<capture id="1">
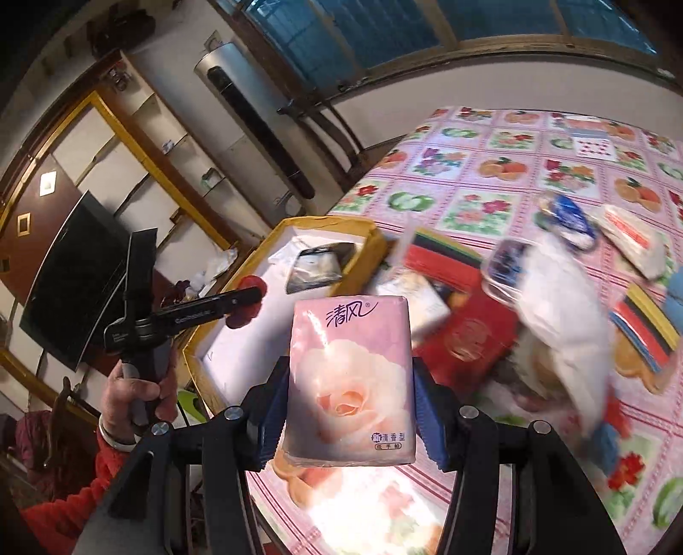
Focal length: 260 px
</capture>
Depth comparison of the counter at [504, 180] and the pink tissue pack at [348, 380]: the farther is the counter.
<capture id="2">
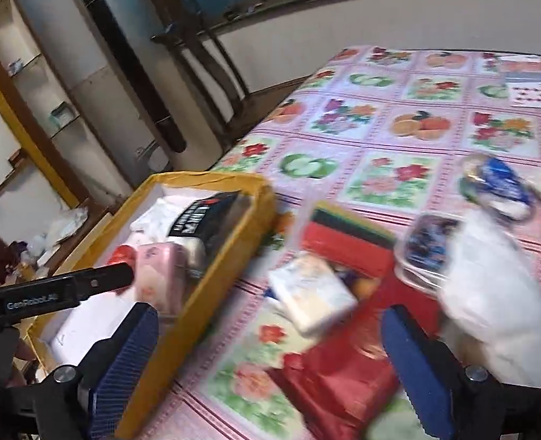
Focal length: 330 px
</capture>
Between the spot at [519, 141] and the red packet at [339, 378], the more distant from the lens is the spot at [519, 141].
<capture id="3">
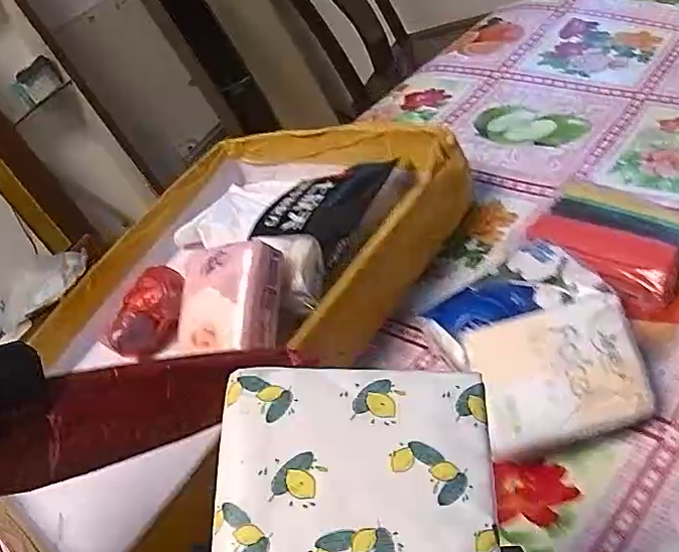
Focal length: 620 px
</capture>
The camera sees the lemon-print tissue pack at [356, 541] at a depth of ten centimetres.
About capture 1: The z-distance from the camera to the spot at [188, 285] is one hundred eighty-three centimetres.
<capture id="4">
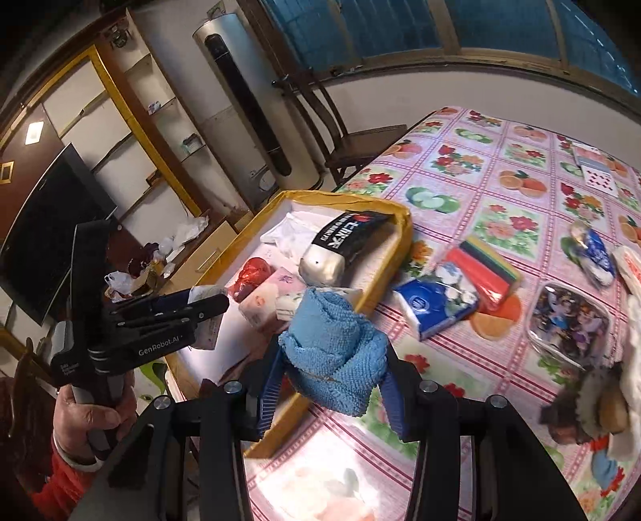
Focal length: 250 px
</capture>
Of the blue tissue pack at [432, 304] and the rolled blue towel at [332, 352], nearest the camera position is the rolled blue towel.
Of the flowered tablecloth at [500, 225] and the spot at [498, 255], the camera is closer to the spot at [498, 255].
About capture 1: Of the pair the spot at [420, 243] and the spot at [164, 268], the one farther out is the spot at [164, 268].
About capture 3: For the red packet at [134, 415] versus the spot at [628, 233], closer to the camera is the red packet at [134, 415].
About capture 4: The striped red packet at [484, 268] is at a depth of twenty-two centimetres.
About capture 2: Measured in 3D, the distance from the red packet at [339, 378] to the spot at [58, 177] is two hundred ten centimetres.
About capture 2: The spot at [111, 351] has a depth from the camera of eight centimetres.
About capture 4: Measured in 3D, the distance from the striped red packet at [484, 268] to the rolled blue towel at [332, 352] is twenty-one centimetres.
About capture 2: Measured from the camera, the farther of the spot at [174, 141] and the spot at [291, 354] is the spot at [174, 141].
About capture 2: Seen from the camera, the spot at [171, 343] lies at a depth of twenty-six centimetres.
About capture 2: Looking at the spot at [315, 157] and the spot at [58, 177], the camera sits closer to the spot at [315, 157].
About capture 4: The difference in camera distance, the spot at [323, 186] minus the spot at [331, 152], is eighty-one centimetres.
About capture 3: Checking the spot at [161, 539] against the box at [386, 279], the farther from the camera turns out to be the box at [386, 279].
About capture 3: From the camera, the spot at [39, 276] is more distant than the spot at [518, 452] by one hundred sixty-six centimetres.
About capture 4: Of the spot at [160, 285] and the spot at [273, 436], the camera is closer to the spot at [273, 436].
